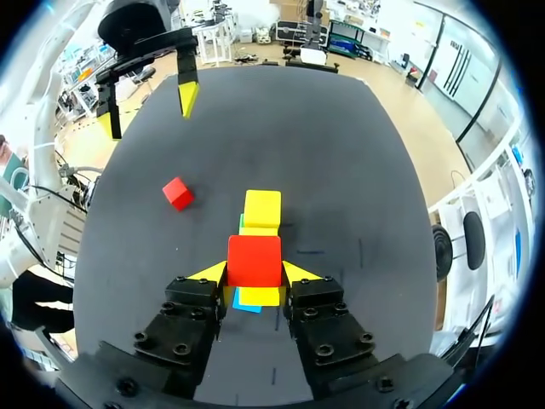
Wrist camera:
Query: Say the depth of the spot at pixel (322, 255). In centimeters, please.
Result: roughly 21.6 centimeters
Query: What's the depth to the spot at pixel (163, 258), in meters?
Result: roughly 0.213 meters
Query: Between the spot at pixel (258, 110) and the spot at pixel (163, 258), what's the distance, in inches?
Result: roughly 12.6 inches
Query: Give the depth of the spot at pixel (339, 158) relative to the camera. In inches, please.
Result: roughly 11.2 inches
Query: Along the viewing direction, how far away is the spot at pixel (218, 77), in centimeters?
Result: roughly 41.7 centimeters
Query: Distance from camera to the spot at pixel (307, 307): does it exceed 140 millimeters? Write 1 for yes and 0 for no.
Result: 0
